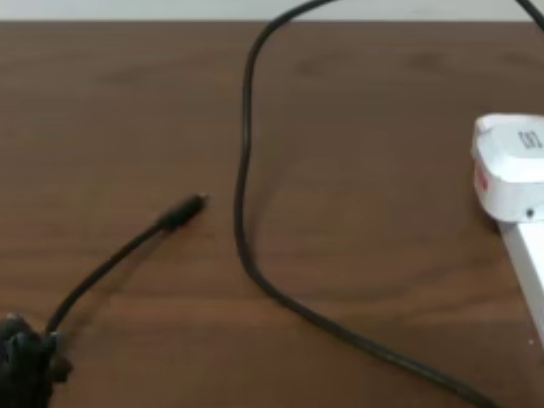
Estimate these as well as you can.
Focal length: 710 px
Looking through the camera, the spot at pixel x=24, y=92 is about 20.9 in away.
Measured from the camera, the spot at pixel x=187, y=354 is 12.8 in away.
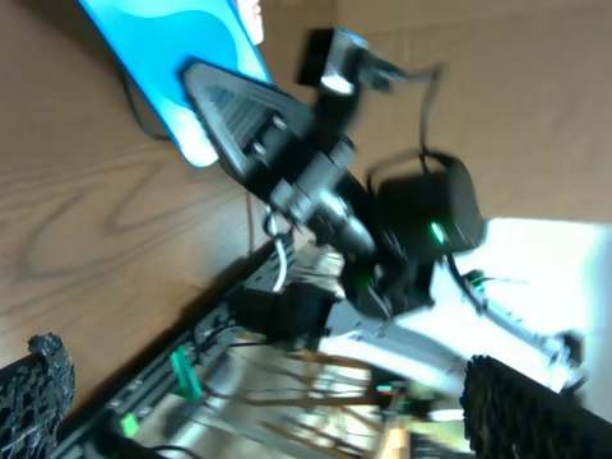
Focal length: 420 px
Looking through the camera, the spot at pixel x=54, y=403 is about 3.5 in away.
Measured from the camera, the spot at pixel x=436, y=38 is 33.9 in away.
